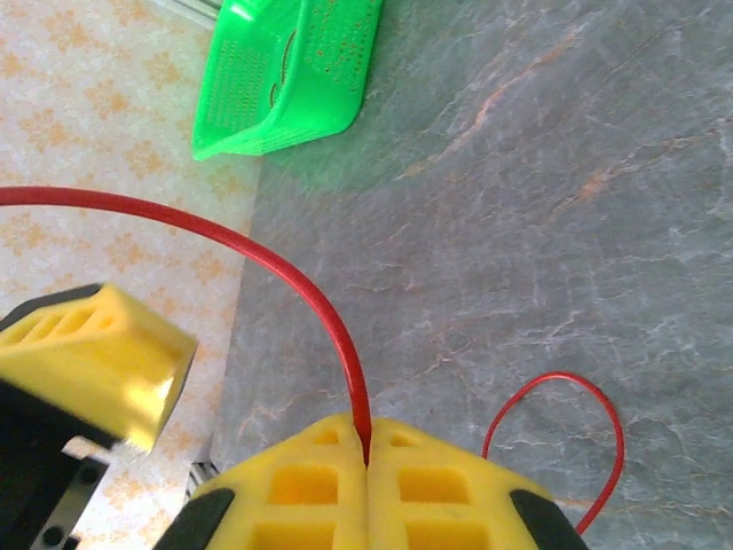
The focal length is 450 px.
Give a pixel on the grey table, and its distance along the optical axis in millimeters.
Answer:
(550, 173), 274 millimeters

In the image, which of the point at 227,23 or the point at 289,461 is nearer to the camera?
the point at 289,461

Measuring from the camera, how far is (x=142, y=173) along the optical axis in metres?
0.671

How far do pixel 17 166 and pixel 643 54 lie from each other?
70.5cm

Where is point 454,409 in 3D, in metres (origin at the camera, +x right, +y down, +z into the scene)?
(0.056, 0.094, 0.304)

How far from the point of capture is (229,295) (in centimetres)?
75.5

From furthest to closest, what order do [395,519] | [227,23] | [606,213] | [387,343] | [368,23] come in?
[227,23] → [368,23] → [387,343] → [606,213] → [395,519]

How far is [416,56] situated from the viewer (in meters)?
0.410

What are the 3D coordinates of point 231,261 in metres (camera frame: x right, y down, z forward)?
(-0.235, -0.016, 0.754)

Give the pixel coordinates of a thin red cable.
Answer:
[309,291]

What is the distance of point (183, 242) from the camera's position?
27.94 inches

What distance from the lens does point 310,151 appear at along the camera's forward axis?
0.560 metres

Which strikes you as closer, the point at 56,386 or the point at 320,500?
the point at 320,500

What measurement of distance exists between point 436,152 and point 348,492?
0.330m

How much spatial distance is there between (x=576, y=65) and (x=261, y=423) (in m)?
0.487

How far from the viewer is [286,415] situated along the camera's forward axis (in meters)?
0.495

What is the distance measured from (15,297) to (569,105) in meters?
0.686

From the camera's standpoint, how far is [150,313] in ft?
0.386

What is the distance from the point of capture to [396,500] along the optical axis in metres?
0.061
